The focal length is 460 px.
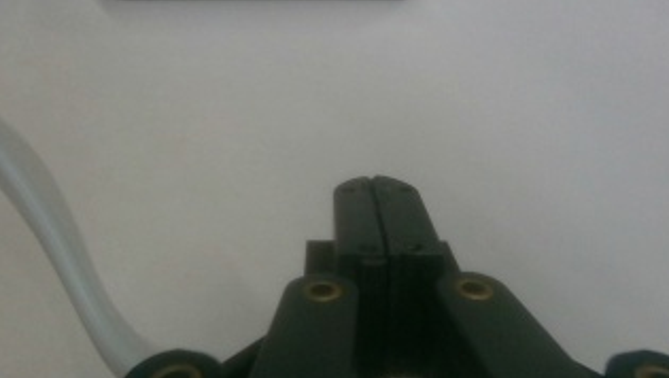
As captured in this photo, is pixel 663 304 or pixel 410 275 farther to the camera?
pixel 663 304

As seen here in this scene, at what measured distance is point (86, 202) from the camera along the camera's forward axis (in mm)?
175

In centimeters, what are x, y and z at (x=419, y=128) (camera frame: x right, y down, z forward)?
(3.9, -2.8, 21.2)

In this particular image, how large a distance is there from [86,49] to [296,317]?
7.85 inches

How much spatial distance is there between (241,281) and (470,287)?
4.33 inches

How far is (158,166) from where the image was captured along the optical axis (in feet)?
0.610

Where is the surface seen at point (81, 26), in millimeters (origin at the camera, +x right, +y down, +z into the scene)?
(-121, -78, 218)

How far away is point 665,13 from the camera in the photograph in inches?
11.01

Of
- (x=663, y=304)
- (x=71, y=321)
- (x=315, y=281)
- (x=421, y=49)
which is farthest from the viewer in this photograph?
(x=421, y=49)

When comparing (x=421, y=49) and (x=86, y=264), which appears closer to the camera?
(x=86, y=264)

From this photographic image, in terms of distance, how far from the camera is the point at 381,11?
249 millimetres

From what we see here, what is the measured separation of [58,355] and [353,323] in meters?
0.128

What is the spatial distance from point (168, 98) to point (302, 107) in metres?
0.059

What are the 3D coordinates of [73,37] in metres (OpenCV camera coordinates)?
(-0.123, -0.071, 0.214)

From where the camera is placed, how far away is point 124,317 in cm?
15.6

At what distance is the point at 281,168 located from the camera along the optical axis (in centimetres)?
19.3

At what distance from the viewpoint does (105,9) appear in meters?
0.225

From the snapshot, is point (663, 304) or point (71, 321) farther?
point (663, 304)

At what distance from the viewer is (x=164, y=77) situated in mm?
209

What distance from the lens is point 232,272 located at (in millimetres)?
169

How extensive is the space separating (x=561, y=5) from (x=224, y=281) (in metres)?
0.248

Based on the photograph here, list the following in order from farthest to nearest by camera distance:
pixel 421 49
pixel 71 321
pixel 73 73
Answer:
pixel 421 49, pixel 73 73, pixel 71 321

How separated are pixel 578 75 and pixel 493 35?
0.161 ft
